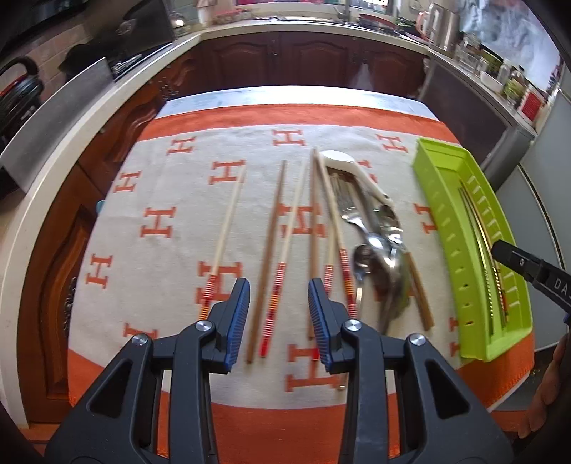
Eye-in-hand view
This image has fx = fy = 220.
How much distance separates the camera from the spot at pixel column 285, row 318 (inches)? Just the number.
7.3
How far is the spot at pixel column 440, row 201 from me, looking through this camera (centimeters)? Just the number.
21.8
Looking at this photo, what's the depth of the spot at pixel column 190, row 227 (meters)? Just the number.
0.239
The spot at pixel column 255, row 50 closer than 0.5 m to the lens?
No
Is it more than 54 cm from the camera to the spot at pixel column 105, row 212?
No
